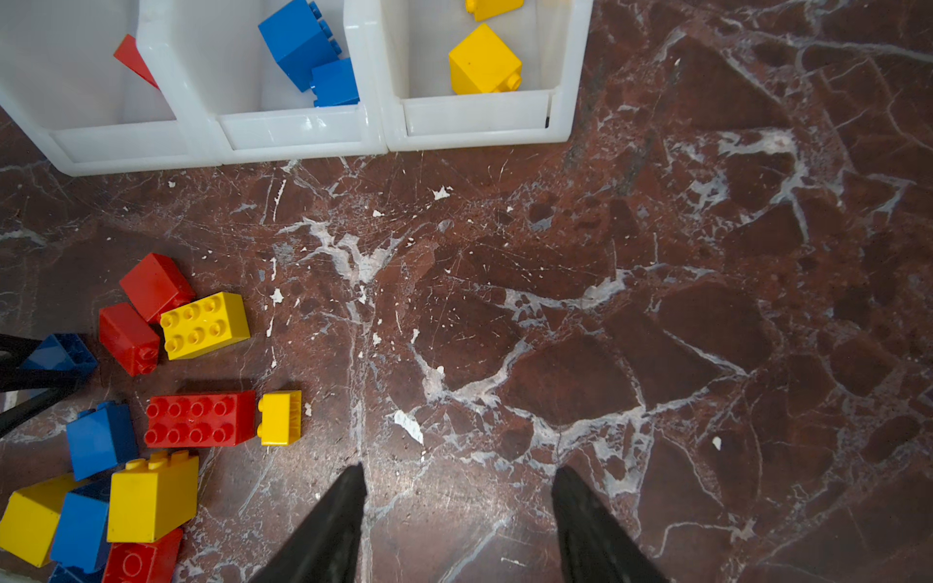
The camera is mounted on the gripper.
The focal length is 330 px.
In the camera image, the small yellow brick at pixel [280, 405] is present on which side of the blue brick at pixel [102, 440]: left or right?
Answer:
right
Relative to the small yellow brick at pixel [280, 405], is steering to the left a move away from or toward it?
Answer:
toward
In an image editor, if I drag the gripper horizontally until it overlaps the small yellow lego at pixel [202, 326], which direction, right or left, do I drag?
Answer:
left
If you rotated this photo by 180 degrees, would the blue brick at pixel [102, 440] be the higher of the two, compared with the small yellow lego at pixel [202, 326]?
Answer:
yes
